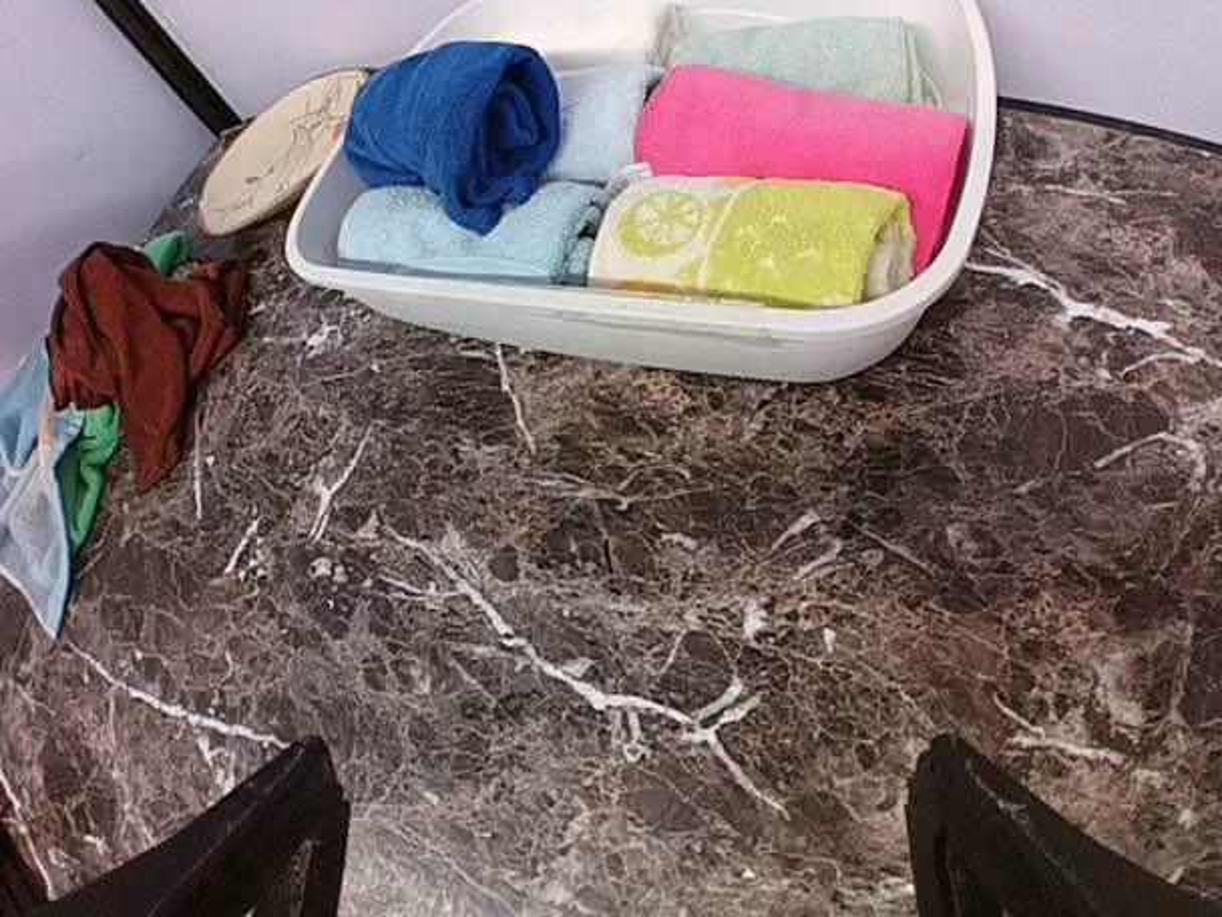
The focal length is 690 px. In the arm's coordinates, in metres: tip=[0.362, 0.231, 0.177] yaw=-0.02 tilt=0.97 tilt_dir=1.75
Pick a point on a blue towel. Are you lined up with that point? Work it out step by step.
Blue towel: at (457, 121)
Spot straight below the gripper: (751, 776)
Offset right in the picture ≈ -0.091 m
Offset up in the picture ≈ 0.255 m
Picture right, in the arm's axes = (cos(yaw), sin(yaw)) = (cos(-0.02), sin(-0.02)) = (1.000, -0.020)
Picture up, in the arm's axes = (-sin(yaw), cos(yaw)) = (0.020, 1.000)
Move = offset right · picture right + offset up · picture up = -0.091 · (1.000, -0.020) + 0.255 · (0.020, 1.000) = (-0.086, 0.257) m
New position = tip + move = (0.362, 0.231) + (-0.086, 0.257) = (0.276, 0.488) m
Length of the move = √((-0.086)² + 0.257²) = 0.271 m
Lined up (within 0.02 m)? 0.271 ≥ 0.02, so no
